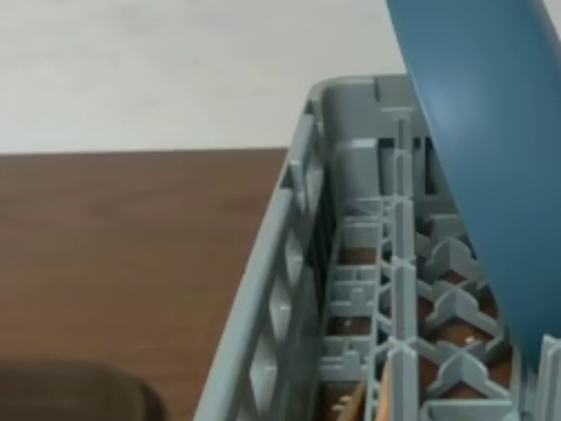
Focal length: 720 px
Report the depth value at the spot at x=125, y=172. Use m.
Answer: 0.607 meters
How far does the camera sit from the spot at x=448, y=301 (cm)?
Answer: 37.7 centimeters
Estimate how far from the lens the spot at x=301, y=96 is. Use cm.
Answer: 58.8 centimeters
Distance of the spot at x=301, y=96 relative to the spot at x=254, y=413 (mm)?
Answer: 387 millimeters
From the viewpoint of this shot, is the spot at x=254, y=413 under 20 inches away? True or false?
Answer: true
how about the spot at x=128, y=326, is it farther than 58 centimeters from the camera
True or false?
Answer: false
